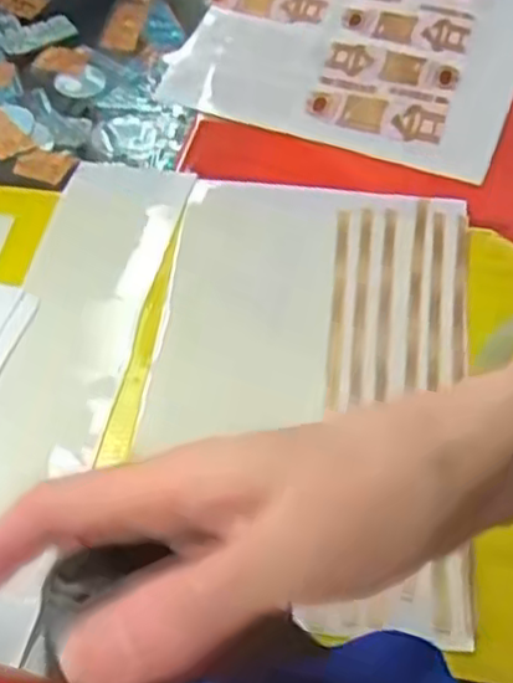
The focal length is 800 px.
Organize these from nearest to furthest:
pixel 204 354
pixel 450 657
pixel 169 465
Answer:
pixel 169 465, pixel 450 657, pixel 204 354

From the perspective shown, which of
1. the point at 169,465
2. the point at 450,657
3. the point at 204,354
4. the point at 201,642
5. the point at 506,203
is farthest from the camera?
the point at 506,203

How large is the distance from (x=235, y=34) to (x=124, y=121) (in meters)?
0.103

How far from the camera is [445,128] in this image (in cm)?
51.0

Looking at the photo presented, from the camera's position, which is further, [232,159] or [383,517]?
[232,159]

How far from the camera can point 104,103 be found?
2.020 ft

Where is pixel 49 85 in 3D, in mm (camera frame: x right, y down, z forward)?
(-160, -197, 617)

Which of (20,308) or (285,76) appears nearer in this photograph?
(20,308)

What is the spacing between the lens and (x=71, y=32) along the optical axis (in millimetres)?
665

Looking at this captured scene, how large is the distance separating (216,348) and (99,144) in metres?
0.248

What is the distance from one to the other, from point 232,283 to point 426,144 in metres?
0.163

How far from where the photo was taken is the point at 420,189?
1.571 ft

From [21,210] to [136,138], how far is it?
16.0cm

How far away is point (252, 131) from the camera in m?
0.506

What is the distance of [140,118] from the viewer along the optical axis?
1.992ft

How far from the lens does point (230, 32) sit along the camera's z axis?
0.565m

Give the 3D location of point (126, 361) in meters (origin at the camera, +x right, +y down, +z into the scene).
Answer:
(-0.067, 0.011, 0.406)

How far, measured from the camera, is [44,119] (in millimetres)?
599

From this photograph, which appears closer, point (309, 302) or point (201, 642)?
point (201, 642)

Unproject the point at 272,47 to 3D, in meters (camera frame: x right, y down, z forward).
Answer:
(0.010, -0.198, 0.555)

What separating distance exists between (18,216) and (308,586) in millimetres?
332

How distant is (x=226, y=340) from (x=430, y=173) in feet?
0.558

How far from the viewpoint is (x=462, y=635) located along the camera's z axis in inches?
12.87
